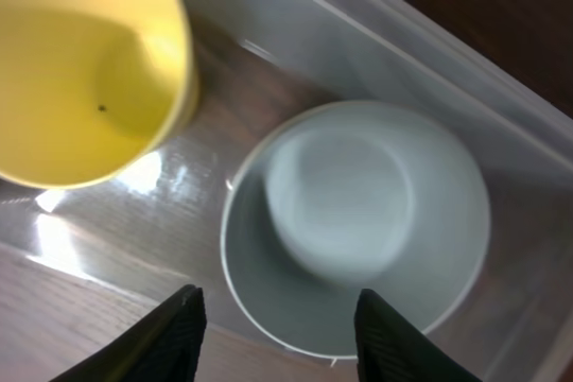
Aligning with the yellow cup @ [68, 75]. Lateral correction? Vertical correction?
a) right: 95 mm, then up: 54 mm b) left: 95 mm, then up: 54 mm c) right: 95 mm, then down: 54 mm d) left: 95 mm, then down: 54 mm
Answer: b)
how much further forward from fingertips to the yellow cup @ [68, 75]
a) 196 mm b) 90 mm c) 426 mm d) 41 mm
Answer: b)
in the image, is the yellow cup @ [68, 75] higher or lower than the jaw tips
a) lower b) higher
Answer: b)
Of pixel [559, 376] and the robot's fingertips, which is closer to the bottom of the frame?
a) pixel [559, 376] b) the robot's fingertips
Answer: a)
